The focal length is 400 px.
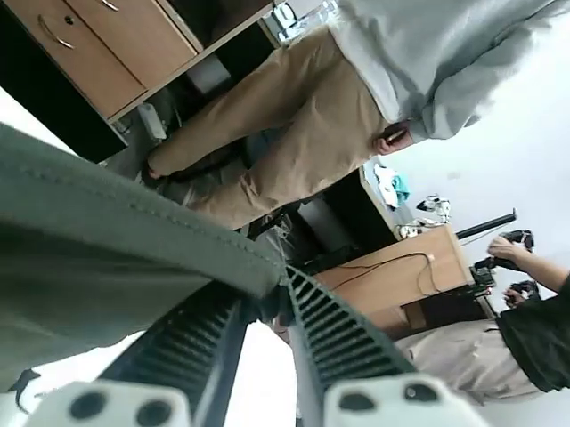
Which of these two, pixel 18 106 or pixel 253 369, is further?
pixel 253 369

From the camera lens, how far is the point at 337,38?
1082 millimetres

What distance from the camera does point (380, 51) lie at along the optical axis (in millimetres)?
1050

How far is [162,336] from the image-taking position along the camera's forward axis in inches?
3.70

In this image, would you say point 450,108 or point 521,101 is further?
point 521,101

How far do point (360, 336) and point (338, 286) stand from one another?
1839 millimetres

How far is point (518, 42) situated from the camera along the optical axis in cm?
92.2

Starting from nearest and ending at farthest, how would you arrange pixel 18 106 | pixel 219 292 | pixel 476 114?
pixel 219 292 < pixel 18 106 < pixel 476 114

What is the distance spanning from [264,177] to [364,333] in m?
1.198

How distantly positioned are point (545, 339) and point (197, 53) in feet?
4.929

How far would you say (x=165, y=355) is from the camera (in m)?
0.089

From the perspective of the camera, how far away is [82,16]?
1.163m

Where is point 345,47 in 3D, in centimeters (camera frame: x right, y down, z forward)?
(13.8, -44.3, 107.2)

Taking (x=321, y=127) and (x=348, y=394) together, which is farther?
(x=321, y=127)

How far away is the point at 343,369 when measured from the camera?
87 mm

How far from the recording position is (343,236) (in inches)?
88.49

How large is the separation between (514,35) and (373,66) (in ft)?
1.083

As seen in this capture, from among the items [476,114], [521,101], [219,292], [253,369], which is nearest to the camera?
[219,292]

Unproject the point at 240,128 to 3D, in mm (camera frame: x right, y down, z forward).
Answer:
(-180, -296, 1388)

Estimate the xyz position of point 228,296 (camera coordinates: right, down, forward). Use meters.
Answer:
(-0.018, 0.023, 0.110)

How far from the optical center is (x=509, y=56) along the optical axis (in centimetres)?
93.0

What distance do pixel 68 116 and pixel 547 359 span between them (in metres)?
1.643

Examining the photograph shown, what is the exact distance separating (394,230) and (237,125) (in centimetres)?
92.0
